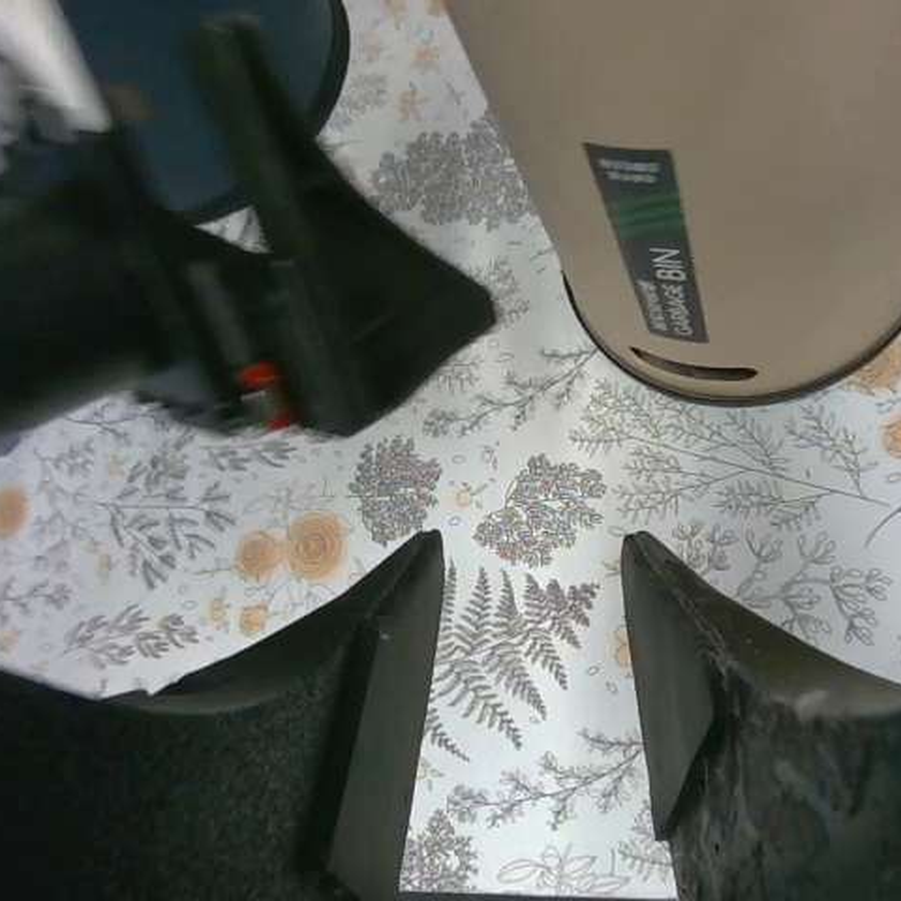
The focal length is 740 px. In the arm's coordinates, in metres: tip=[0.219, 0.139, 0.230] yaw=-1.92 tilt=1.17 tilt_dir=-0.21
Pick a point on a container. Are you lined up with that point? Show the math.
Container: at (736, 169)
Spot straight below the gripper: (687, 615)
Offset right in the image ≈ 0.045 m
Offset up in the image ≈ 0.112 m
Image right, in the arm's axes = (cos(yaw), sin(yaw)) = (cos(-1.92), sin(-1.92)) = (-0.342, -0.940)
Image up, in the arm's axes = (-sin(yaw), cos(yaw)) = (0.940, -0.342)
Move = offset right × image right + offset up × image up = 0.045 × (-0.342, -0.940) + 0.112 × (0.940, -0.342) = (0.090, -0.081) m
Goal = tip + move = (0.219, 0.139) + (0.090, -0.081) = (0.309, 0.058) m
Length of the move = √(0.090² + (-0.081)²) = 0.121 m
Lined up (within 0.02 m)? 0.121 ≥ 0.02, so no
